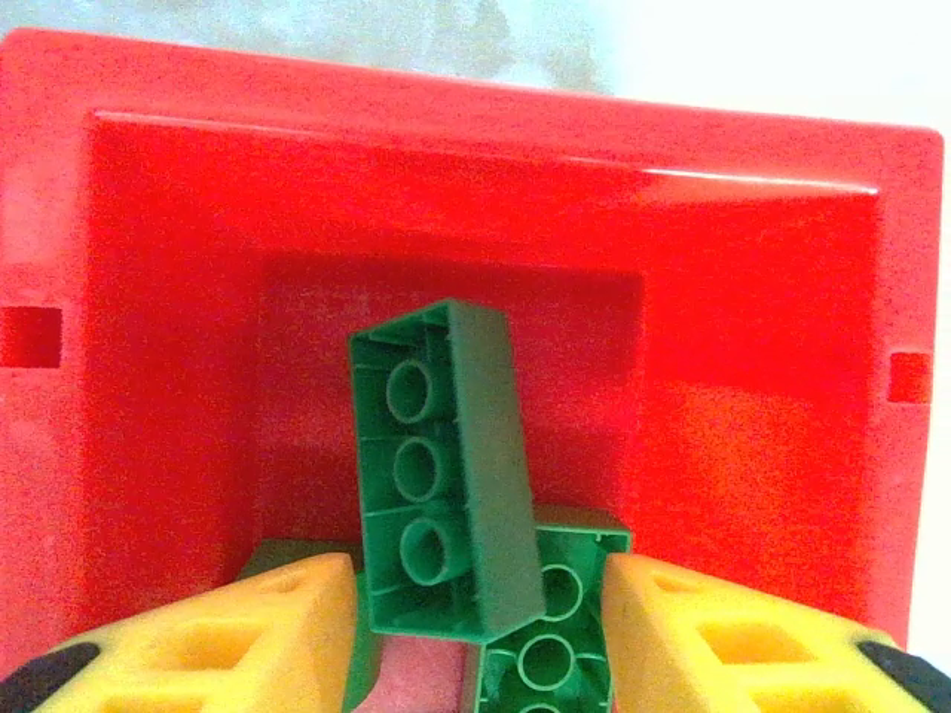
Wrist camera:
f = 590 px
Operator: To set a sponge in the opposite half of the image from the part of the red tray at [219, 211], should the robot put it in the right or left half?
Robot: Right.
Operator: If this photo were rotated 180 degrees, would the red tray at [219, 211] end up left of centre?
Robot: No.
